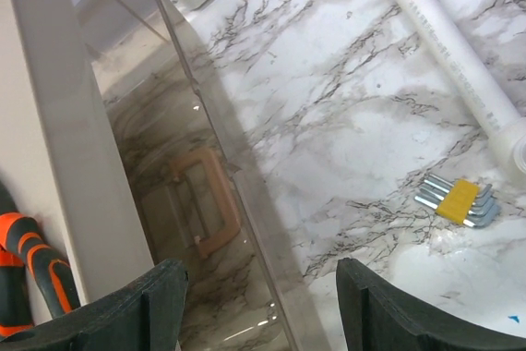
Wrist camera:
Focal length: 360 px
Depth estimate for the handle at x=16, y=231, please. 7.7 in.
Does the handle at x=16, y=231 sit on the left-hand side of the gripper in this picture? Yes.
